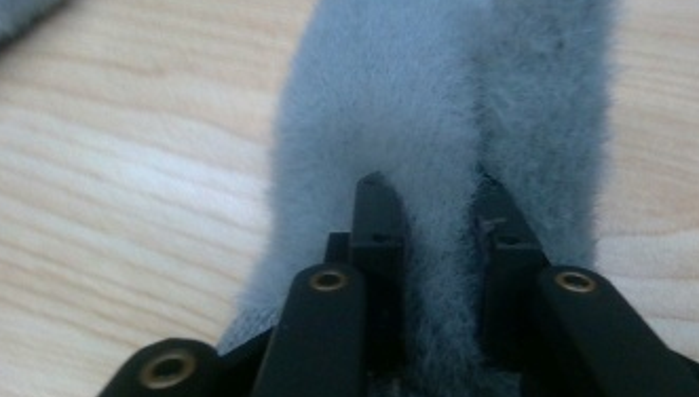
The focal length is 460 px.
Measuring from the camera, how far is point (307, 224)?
0.372 feet

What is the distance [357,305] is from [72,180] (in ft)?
0.392

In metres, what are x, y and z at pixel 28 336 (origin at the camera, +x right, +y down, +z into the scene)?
(-0.083, 0.036, 0.124)

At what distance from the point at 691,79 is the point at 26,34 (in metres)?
0.244

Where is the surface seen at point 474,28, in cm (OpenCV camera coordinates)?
(3.6, -5.0, 13.0)

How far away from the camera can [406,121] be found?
0.113m

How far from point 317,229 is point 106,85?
10.5 centimetres

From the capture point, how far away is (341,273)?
7.5cm

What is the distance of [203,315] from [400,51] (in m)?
0.091

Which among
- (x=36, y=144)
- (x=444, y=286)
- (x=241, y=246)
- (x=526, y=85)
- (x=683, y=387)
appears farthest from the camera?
(x=36, y=144)

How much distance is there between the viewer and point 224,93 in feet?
0.526

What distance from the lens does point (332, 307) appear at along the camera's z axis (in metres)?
0.066

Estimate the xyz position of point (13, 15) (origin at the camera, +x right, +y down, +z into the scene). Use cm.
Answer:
(-11.8, -6.5, 16.8)

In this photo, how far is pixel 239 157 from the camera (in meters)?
0.148

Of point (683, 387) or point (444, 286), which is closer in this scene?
point (683, 387)

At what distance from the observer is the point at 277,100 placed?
157mm

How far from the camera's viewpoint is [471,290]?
0.087 meters

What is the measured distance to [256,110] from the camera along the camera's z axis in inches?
6.14

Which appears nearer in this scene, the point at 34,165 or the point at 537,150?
the point at 537,150

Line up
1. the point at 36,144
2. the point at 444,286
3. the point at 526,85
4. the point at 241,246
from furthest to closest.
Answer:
the point at 36,144 > the point at 241,246 > the point at 526,85 > the point at 444,286

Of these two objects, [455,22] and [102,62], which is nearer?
[455,22]

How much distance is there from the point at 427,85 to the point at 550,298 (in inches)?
2.67

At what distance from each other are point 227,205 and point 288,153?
0.084ft
